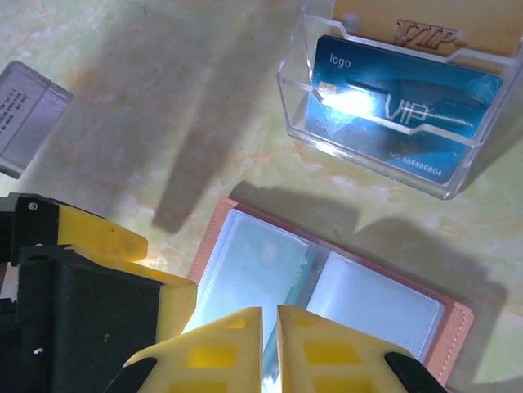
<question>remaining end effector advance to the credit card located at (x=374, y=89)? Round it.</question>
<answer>4 inches.</answer>
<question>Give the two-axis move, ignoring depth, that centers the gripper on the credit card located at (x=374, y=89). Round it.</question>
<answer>2 inches to the right and 2 inches up.</answer>
